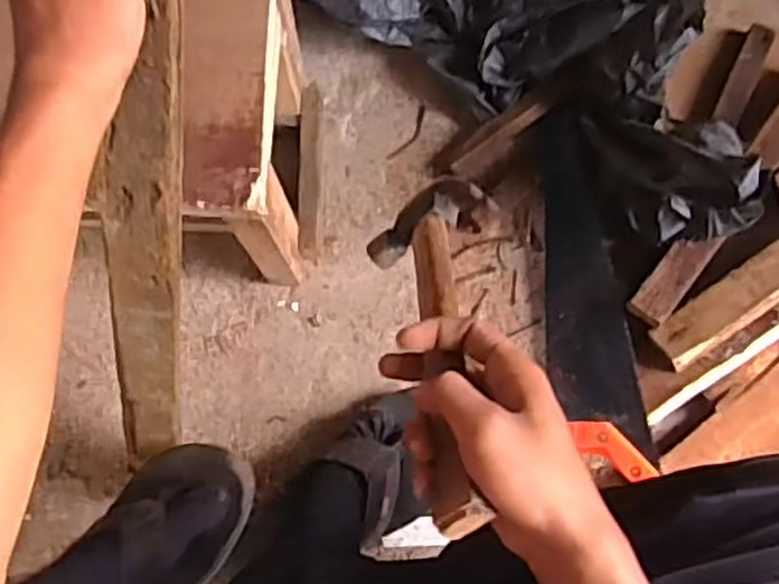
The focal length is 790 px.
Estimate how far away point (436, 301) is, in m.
0.440
